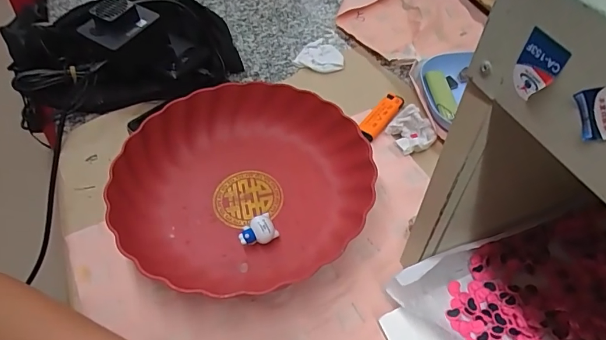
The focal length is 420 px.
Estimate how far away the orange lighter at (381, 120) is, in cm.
49.2
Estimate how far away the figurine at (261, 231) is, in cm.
38.8
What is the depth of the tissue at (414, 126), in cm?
47.1
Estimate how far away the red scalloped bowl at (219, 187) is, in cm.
42.2
